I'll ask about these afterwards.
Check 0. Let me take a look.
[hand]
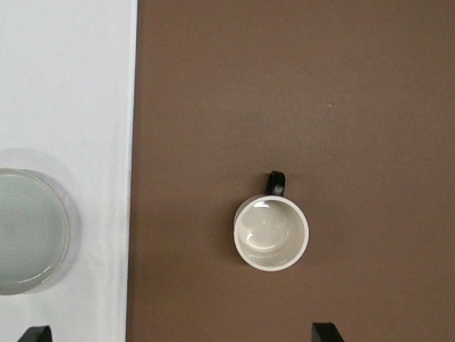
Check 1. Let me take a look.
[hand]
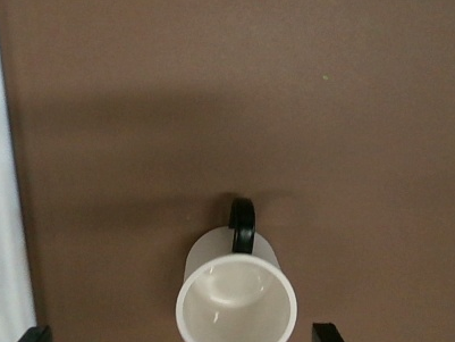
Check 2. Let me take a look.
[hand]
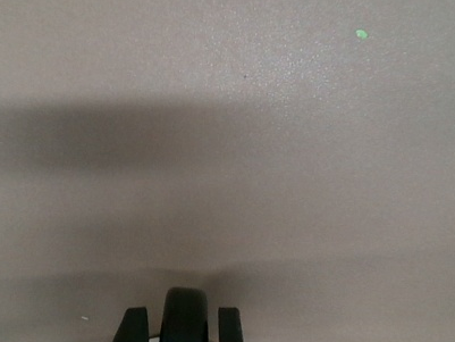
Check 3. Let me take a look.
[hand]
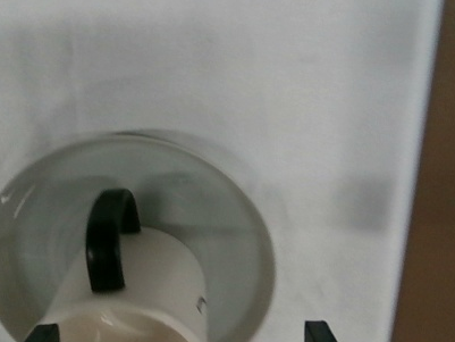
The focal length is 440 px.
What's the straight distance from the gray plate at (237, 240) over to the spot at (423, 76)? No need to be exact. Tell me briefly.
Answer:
~6 inches
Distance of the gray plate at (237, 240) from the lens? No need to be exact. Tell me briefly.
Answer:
About 11 inches from the camera.
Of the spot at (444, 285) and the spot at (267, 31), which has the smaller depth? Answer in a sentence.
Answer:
The spot at (267, 31) is closer.
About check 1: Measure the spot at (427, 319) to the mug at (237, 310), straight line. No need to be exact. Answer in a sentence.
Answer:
The distance is about 8 inches.
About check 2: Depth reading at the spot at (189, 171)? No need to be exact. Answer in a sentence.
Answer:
It's about 7 inches away.
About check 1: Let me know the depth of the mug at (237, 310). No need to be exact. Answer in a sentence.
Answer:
It's roughly 17 inches from the lens.
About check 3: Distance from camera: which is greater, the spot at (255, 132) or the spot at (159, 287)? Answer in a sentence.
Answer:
The spot at (255, 132) lies farther out.
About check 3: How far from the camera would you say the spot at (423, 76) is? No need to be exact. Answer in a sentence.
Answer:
I'd say 10 inches.
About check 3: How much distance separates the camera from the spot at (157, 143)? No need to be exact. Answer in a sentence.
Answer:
Its depth is about 10 inches.
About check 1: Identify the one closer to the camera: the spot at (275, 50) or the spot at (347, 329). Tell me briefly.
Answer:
the spot at (275, 50)
